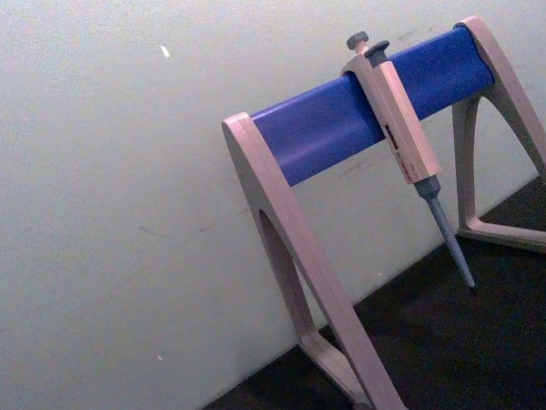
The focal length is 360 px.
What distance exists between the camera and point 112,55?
1.045ft

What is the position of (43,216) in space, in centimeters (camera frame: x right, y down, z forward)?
(-21.3, 1.0, 33.1)

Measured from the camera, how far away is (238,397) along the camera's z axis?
1.169 ft

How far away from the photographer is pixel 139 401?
1.319 ft

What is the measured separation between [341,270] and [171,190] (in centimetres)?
22.4

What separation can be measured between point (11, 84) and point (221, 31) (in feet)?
0.618

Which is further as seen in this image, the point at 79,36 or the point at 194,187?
the point at 194,187

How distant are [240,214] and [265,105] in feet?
0.391

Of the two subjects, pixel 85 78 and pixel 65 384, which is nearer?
pixel 85 78

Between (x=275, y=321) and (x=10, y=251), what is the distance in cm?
28.3

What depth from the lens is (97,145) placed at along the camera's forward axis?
0.332 meters

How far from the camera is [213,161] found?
0.370 meters

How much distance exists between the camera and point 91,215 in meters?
0.345

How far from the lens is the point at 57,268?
0.346 meters

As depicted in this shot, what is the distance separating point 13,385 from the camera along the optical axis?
14.11 inches

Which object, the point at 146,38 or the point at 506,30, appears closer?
the point at 146,38

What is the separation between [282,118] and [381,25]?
0.273m

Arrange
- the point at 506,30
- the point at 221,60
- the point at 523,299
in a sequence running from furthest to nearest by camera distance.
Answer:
the point at 506,30 > the point at 221,60 > the point at 523,299

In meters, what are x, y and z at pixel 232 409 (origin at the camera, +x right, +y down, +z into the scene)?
(-0.038, 0.194, 0.341)

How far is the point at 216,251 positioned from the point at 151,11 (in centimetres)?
24.2

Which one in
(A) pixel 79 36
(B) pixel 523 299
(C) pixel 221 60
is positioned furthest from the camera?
(C) pixel 221 60

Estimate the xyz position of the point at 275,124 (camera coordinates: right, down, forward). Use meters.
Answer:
(0.001, -0.045, 0.200)

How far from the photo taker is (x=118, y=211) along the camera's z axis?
0.352 meters
